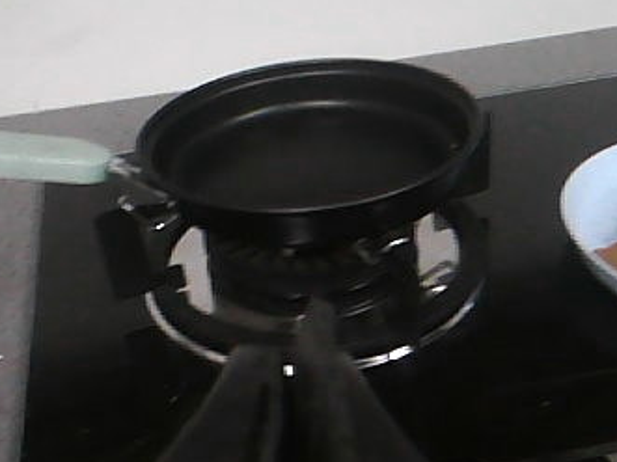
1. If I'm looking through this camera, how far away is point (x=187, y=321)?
43 centimetres
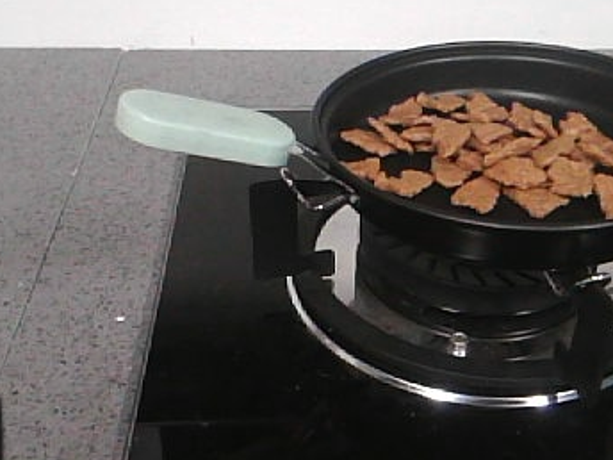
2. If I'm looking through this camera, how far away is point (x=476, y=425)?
34 centimetres
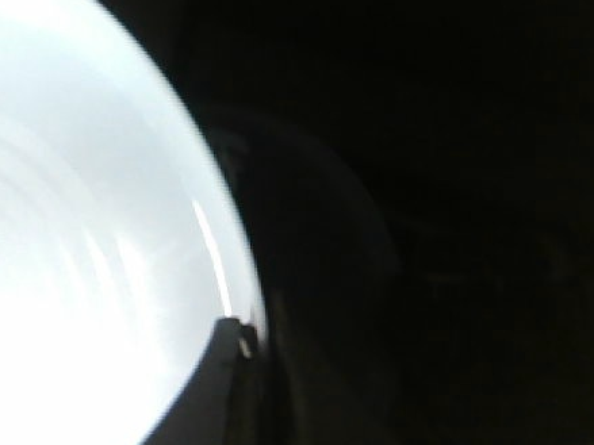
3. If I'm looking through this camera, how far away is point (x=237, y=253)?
12 centimetres
